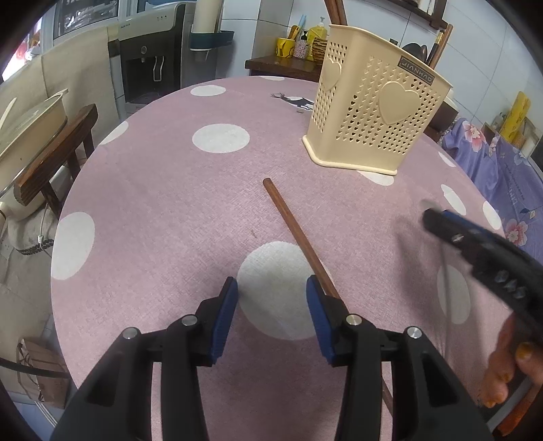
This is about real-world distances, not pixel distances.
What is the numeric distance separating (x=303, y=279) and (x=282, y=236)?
0.118ft

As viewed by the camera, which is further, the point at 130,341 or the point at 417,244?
the point at 417,244

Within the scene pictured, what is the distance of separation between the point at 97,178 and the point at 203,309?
19.7 centimetres

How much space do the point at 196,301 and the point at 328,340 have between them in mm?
84

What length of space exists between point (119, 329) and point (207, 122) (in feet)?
0.835

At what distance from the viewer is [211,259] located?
13.7cm

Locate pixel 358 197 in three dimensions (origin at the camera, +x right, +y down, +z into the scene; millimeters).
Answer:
(88, -31, 199)

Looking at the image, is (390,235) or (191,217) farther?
(390,235)

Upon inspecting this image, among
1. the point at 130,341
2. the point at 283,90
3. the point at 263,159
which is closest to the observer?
the point at 130,341

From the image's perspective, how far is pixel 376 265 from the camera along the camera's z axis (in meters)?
0.155

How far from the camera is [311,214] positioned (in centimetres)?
17.5

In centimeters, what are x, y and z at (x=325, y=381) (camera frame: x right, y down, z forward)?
(3.3, 9.5, 9.9)

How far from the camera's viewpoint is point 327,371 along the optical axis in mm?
103

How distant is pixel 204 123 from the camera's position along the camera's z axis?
0.793 ft

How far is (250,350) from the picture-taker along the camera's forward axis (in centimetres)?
10.7

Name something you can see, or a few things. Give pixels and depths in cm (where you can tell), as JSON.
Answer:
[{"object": "small dark nameplate", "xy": [416, 73]}, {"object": "cream utensil holder", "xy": [373, 112], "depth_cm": 16.4}, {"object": "water dispenser", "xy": [149, 58]}]

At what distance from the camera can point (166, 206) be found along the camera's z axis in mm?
157

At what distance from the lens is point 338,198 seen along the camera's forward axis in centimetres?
19.3
